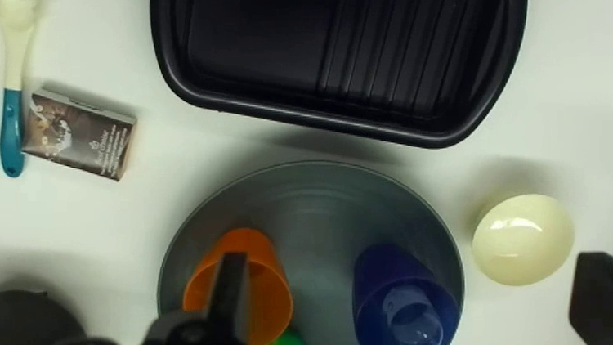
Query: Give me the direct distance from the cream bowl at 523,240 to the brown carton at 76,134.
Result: 36.0 cm
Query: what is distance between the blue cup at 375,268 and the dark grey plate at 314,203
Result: 7.2 cm
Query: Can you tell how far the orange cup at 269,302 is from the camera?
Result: 44.7 cm
